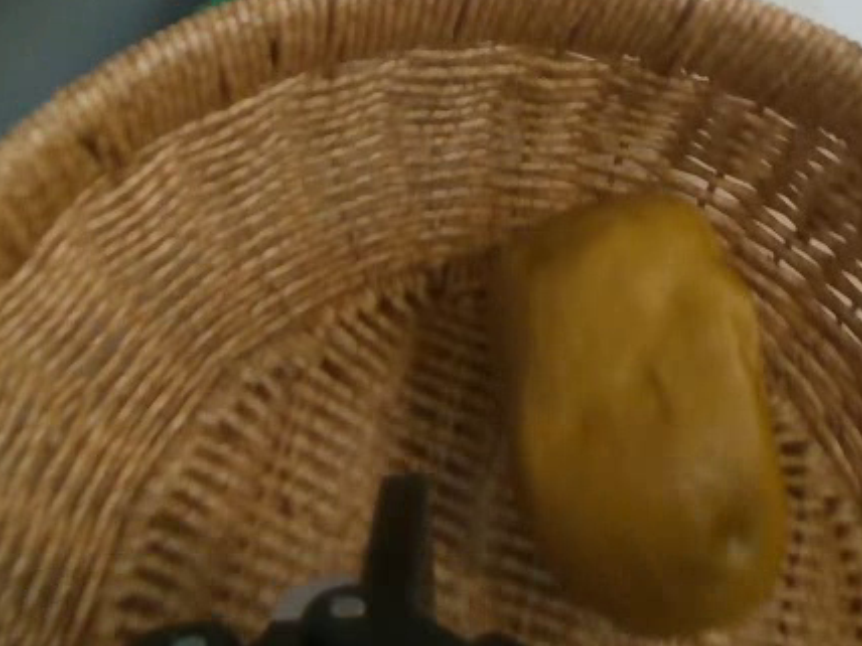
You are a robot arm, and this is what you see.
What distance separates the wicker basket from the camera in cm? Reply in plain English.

Depth: 27.4 cm.

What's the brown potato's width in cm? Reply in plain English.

5.5 cm wide.

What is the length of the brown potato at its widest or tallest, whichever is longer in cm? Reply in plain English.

Roughly 9.7 cm.

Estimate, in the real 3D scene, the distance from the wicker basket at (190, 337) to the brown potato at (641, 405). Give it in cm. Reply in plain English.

They're about 10.2 cm apart.

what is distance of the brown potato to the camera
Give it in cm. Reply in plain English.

The camera is 25.2 cm from the brown potato.

